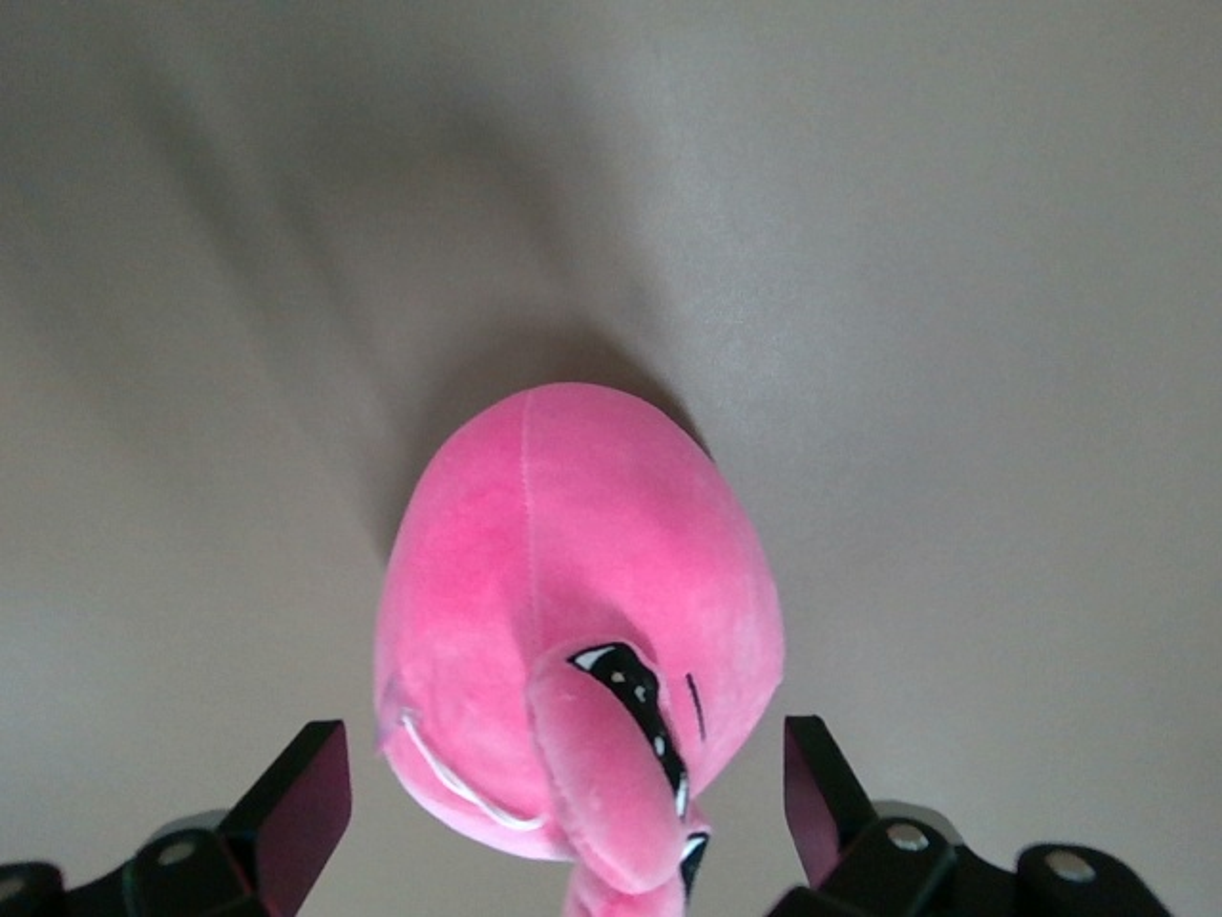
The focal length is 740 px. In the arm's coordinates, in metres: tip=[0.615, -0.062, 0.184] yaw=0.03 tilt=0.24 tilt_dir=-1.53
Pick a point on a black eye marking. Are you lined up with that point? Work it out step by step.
Black eye marking: at (613, 663)
Going straight down, the gripper lands at: (575, 590)
Offset right in the picture ≈ 0.012 m
Offset up in the picture ≈ -0.010 m
Picture right, in the arm's axes = (cos(yaw), sin(yaw)) = (cos(0.03), sin(0.03)) = (1.000, 0.030)
Picture up, in the arm's axes = (-sin(yaw), cos(yaw)) = (-0.030, 1.000)
Move = offset right × picture right + offset up × picture up = 0.012 × (1.000, 0.030) + (-0.010) × (-0.030, 1.000) = (0.012, -0.010) m
Target = tip + move = (0.615, -0.062) + (0.012, -0.010) = (0.627, -0.072) m
Distance to move = √(0.012² + (-0.010)²) = 0.016 m
Lined up (within 0.02 m)? 0.016 < 0.02, so yes
